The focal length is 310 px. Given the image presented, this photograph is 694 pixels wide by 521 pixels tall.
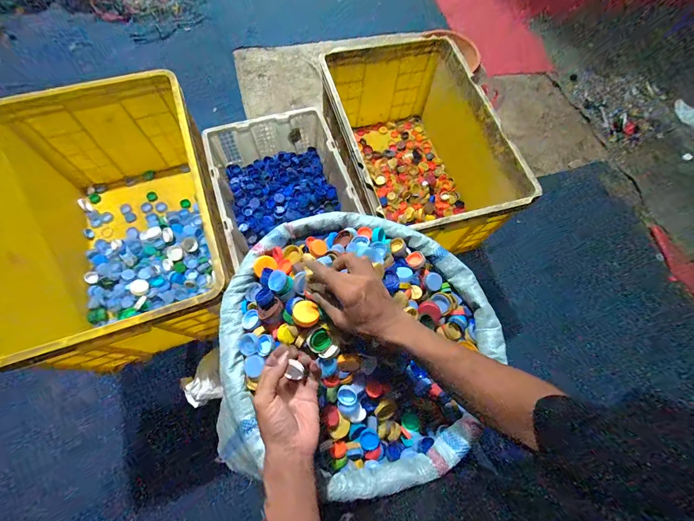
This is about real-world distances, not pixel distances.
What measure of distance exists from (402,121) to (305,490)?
1.189 m

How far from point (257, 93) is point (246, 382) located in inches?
72.91

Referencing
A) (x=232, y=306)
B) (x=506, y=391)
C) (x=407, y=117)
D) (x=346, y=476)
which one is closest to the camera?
(x=506, y=391)

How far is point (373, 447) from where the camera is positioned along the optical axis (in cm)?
49.0

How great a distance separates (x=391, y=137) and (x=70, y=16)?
2173 millimetres

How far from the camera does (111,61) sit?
1984 millimetres

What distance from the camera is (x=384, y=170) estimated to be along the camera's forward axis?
1064 millimetres

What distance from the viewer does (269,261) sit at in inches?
20.49

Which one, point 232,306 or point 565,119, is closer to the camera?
point 232,306

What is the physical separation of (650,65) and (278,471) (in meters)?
2.492

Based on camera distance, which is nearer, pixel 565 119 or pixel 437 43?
pixel 437 43

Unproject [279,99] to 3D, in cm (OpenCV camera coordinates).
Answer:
(-39.7, -93.8, 181.2)

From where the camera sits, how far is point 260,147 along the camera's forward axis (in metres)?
0.970

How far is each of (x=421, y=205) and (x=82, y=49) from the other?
2.389 m

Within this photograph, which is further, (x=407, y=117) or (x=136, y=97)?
(x=407, y=117)

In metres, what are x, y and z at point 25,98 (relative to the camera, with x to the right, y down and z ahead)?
(-0.752, -0.379, 0.718)

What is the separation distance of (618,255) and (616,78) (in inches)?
73.31

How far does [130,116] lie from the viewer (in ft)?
2.708

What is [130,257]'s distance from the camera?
0.829 metres

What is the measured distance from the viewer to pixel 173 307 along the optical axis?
539 millimetres

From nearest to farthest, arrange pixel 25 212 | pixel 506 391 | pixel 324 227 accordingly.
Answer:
pixel 506 391, pixel 324 227, pixel 25 212

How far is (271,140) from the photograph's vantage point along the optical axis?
963mm

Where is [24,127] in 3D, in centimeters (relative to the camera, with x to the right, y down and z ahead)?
(-78.4, -32.3, 74.5)
